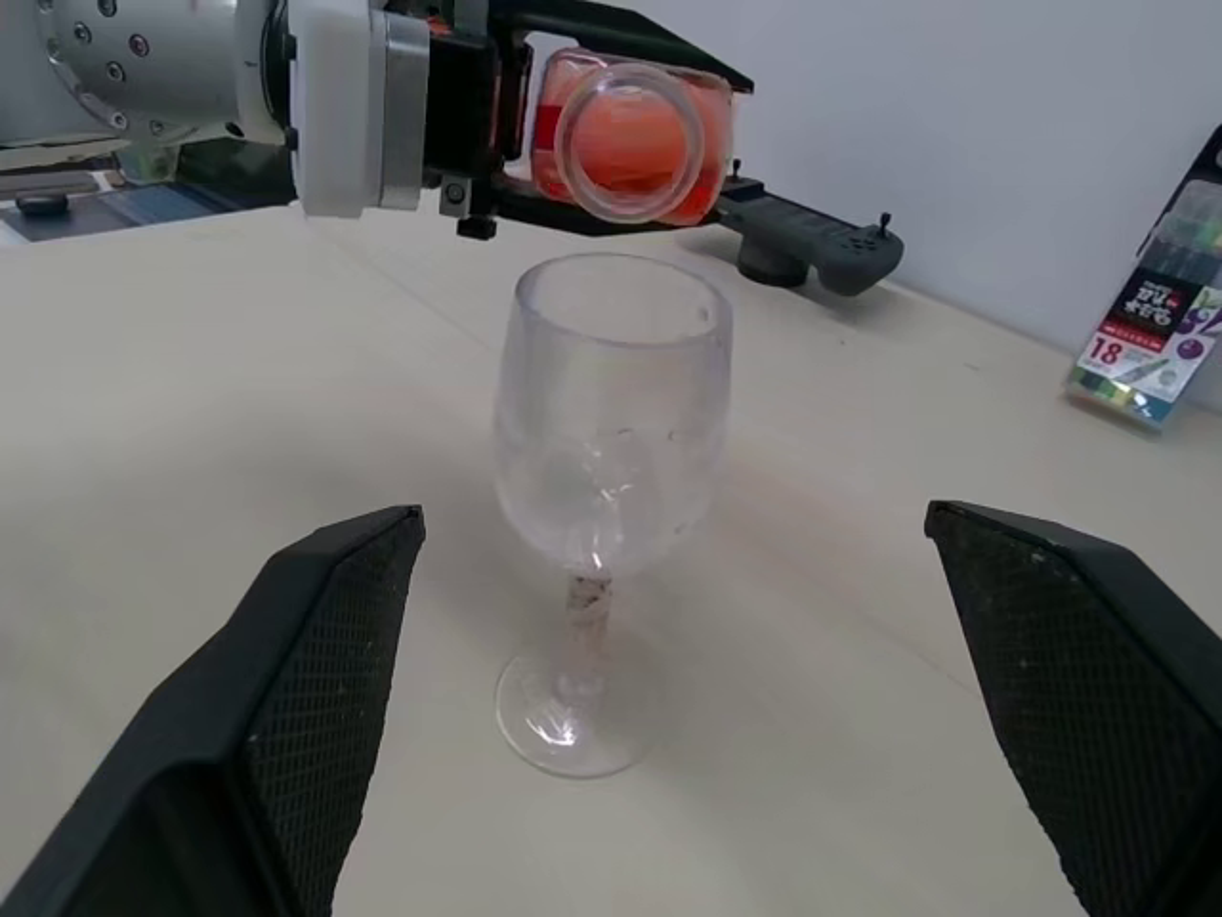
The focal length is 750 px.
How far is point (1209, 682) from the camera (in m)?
0.060
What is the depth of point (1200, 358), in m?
0.489
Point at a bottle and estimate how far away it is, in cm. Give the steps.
Position in the image: (634, 138)
Endpoints: (617, 222), (647, 63)
Span in the image = sqrt((647 - 617)**2 + (222 - 63)**2) = 162 px
Real span ~ 4.2 cm
Depth = focal length * real span / span in the image = 750 * 4.2 / 162 = 19.4 cm
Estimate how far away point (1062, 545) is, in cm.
7.8
